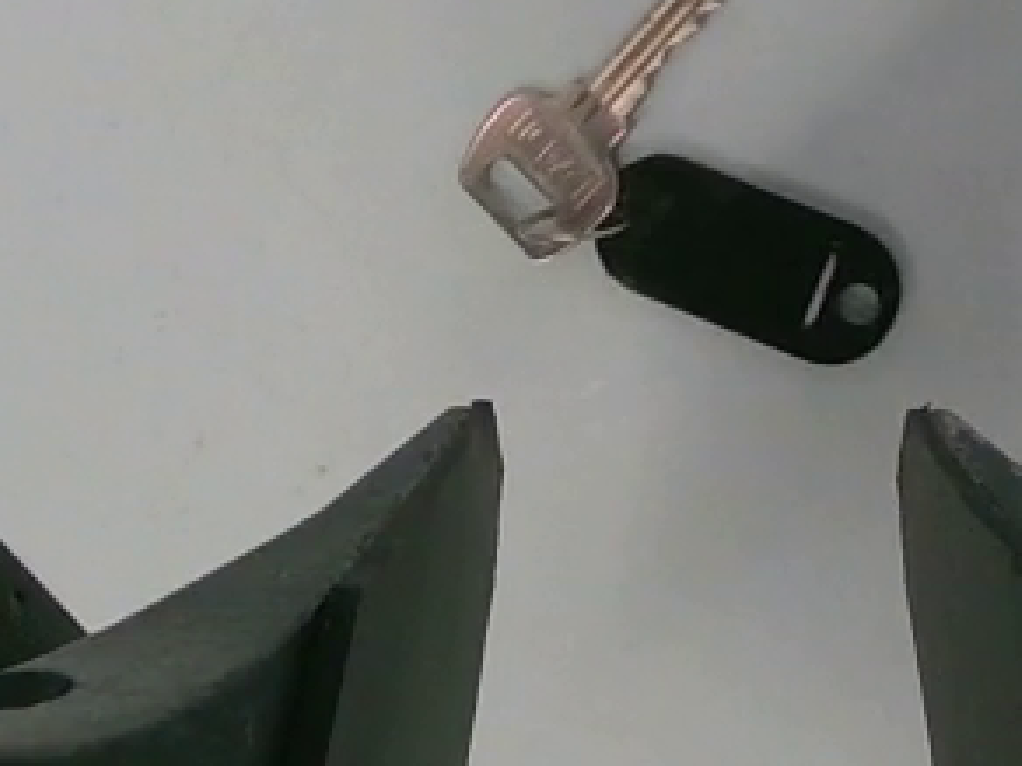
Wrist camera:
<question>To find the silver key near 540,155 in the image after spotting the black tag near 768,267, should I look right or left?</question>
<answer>left</answer>
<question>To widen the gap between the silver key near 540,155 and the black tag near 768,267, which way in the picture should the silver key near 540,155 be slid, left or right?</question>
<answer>left</answer>
